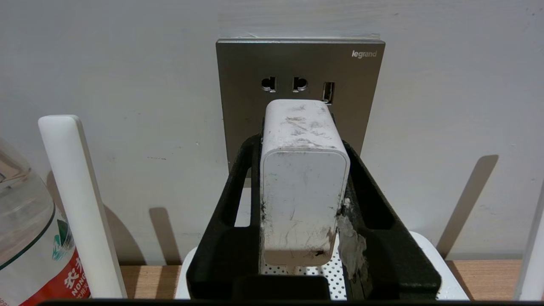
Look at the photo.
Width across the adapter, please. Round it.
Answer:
About 3 centimetres
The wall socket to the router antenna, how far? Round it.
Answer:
About 12 centimetres
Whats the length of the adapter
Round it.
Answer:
About 7 centimetres
